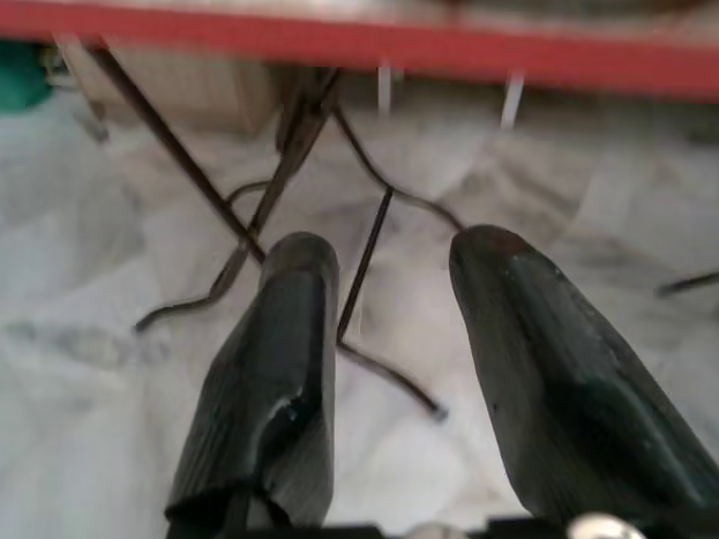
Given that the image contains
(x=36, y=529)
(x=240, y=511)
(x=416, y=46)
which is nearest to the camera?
(x=240, y=511)

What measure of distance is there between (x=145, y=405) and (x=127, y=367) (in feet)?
0.323

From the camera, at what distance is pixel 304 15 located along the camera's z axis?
0.170 metres

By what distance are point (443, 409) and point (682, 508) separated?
31.56 inches

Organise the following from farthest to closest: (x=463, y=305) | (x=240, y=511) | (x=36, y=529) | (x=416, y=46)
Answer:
(x=36, y=529) → (x=416, y=46) → (x=463, y=305) → (x=240, y=511)

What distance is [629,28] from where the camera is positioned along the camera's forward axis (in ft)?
0.496

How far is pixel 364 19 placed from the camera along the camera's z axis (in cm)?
16.6

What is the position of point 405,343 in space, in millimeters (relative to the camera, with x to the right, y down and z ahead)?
(89, 146, 916)

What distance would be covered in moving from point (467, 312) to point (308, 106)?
61.3 centimetres

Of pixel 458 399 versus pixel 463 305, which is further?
pixel 458 399

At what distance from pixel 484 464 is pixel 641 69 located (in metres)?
0.731

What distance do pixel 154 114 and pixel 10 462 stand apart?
0.665 metres

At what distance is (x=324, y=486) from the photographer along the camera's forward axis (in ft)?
0.293

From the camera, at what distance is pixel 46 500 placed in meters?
0.752

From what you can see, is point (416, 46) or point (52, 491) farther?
point (52, 491)

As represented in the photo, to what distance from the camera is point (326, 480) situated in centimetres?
8.9

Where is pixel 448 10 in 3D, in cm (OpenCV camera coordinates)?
(3.1, -9.1, 16.1)

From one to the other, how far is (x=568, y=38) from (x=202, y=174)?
522mm

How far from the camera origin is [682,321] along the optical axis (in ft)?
3.075

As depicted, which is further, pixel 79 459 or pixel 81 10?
pixel 79 459

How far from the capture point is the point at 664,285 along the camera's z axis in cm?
99.7

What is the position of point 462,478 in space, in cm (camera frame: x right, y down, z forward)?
(16.5, 33.8, 75.2)

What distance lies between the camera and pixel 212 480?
68mm
